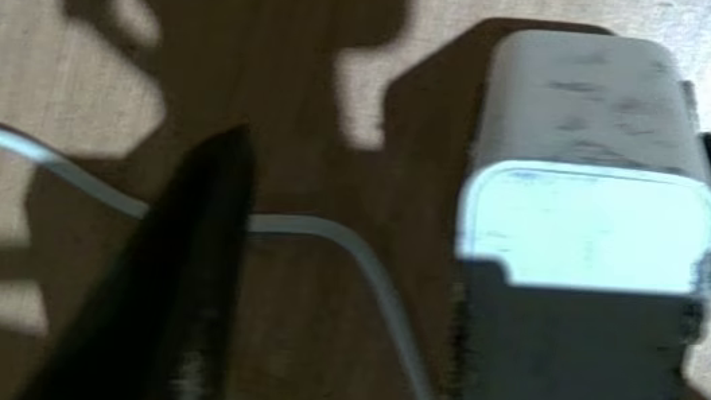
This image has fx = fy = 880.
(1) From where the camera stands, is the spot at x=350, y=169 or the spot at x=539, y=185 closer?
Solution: the spot at x=539, y=185
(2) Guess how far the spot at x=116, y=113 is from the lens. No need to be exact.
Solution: 16 centimetres
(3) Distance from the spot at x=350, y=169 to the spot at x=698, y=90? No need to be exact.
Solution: 6 centimetres
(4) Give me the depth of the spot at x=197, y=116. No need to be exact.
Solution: 16 centimetres
